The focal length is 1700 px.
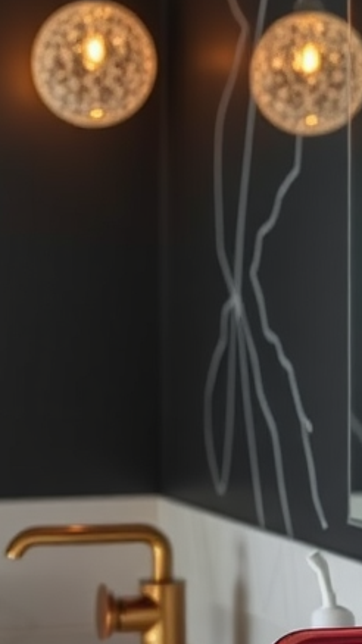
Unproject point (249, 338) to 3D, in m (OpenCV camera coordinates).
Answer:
(0.09, 0.02, 2.32)

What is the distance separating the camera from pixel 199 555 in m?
2.47

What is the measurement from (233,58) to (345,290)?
55 centimetres

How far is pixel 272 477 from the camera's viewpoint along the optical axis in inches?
86.7

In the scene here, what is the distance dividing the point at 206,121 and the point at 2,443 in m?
0.59

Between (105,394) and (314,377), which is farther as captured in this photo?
(105,394)

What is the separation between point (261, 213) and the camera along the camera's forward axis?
7.46 ft

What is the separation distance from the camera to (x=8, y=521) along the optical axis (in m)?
2.61

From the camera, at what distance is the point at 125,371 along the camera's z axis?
2.70 m

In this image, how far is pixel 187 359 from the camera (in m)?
2.60

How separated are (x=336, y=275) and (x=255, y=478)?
384 mm

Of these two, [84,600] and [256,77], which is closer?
[256,77]

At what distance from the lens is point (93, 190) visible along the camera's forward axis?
8.82ft

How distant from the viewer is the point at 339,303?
2.00 metres

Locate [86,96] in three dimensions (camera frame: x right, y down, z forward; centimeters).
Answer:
(-14, -33, 249)

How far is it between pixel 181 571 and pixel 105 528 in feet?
1.10

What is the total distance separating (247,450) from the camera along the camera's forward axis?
230 centimetres

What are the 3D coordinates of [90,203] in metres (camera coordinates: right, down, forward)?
(-0.14, -0.19, 2.69)

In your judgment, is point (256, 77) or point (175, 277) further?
point (175, 277)

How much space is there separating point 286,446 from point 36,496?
61 cm

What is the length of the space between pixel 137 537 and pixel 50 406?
45cm
